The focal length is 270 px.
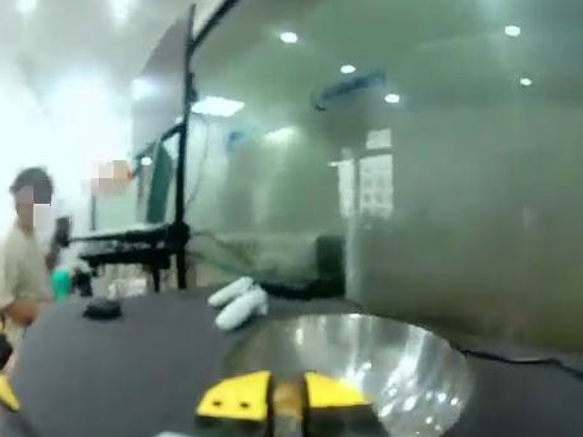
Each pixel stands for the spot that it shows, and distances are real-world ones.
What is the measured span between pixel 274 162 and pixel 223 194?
38.3 cm

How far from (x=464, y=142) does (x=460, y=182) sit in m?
0.07

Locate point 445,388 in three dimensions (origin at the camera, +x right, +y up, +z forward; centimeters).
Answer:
(12.1, -12.7, 15.2)

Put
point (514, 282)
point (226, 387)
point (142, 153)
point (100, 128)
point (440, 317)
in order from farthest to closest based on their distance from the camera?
point (100, 128) → point (142, 153) → point (440, 317) → point (514, 282) → point (226, 387)

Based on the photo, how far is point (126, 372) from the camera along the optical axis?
26.7 centimetres

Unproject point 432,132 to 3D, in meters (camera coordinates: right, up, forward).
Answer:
(0.273, 0.174, 0.459)

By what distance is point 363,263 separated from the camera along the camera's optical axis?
61.8 centimetres

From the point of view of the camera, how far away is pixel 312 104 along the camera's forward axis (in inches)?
28.28

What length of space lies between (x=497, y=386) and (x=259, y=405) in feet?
1.11

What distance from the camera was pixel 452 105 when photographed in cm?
41.5

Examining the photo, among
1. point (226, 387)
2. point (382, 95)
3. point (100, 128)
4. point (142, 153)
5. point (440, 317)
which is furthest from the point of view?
point (100, 128)

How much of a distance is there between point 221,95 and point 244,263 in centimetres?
79.1

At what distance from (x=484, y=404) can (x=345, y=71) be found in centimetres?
72.8

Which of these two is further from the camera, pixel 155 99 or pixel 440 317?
pixel 155 99

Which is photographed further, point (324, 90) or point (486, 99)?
point (324, 90)

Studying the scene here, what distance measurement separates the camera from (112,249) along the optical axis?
1.49 m

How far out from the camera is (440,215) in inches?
17.99

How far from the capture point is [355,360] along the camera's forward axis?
0.779ft

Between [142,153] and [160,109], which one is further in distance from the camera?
[142,153]

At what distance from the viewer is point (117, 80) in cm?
255.6

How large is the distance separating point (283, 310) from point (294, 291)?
9.9cm

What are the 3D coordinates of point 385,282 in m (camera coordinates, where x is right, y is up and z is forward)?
(0.210, -0.139, 0.566)

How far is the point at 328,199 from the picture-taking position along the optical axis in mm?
695
